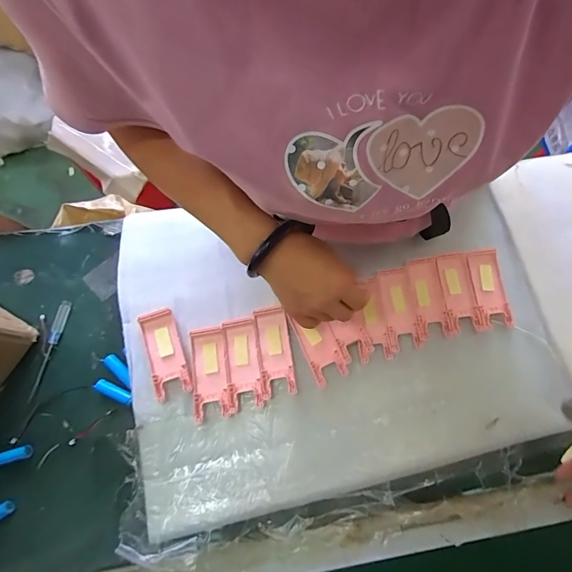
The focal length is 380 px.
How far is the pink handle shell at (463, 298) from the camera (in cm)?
48.1
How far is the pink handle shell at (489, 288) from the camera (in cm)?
48.4
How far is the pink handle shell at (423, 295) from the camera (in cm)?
48.0
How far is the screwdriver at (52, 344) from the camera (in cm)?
45.9
